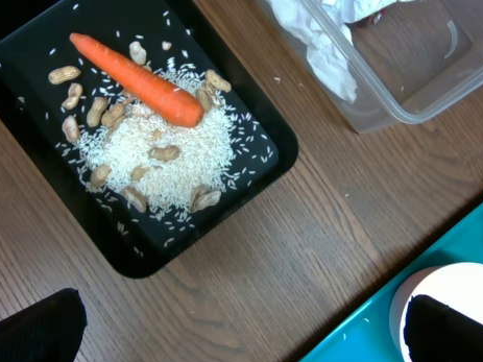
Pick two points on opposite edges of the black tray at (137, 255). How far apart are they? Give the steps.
Actual size ≈ 19.2 cm
Edge pixels: (32, 159), (209, 25)
Size in pixels = √((209 − 32)² + (159 − 25)²) = 222 px
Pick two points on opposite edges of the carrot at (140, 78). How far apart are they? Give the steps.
Actual size ≈ 13.1 cm
Edge pixels: (81, 34), (199, 122)
Size in pixels = √((199 − 81)² + (122 − 34)²) = 147 px
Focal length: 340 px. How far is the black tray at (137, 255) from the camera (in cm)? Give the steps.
Depth = focal length × actual size / size in pixels = 340 × 19.2 / 222 = 29.4 cm
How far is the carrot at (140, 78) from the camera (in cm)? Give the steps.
Depth = focal length × actual size / size in pixels = 340 × 13.1 / 147 = 30.3 cm
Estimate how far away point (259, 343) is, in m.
0.316
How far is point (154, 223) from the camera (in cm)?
31.1
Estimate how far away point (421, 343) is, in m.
0.088
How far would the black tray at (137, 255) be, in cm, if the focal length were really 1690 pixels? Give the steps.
Depth = focal length × actual size / size in pixels = 1690 × 19.2 / 222 = 146.2 cm
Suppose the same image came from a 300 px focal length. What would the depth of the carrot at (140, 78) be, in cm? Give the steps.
Depth = focal length × actual size / size in pixels = 300 × 13.1 / 147 = 26.7 cm
